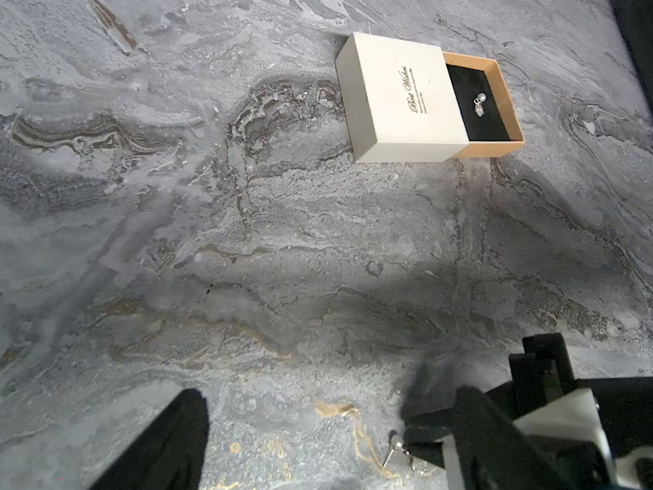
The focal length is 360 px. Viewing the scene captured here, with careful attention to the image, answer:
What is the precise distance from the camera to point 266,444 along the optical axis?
222 millimetres

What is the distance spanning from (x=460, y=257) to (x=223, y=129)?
21.4 cm

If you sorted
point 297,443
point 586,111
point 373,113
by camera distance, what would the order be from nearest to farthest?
point 297,443 → point 373,113 → point 586,111

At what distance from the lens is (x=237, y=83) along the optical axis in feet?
0.863

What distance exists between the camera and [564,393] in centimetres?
19.7

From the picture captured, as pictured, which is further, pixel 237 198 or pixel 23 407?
pixel 237 198

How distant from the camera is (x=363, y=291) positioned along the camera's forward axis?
0.267m

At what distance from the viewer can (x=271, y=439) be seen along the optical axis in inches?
8.78

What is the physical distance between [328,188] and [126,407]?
175 millimetres

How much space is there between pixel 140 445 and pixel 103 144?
0.645 feet

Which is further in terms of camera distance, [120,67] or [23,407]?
[120,67]

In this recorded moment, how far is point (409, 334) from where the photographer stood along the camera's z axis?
273mm

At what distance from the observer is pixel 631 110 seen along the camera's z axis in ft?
1.623

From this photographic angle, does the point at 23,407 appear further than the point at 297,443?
No

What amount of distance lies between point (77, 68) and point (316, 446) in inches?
10.41

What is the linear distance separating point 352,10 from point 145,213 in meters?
0.256

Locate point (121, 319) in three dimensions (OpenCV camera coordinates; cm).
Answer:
(-11.2, 3.7, 20.6)

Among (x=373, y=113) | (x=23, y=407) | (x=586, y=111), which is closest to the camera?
(x=23, y=407)

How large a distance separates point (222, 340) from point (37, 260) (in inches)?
4.13

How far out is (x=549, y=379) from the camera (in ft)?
0.663

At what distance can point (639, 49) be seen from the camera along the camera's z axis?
52.1 cm

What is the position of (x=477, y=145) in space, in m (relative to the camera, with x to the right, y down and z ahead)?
(0.132, -0.082, 0.308)

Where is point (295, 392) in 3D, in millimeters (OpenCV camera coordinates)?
(-19, 84, 234)
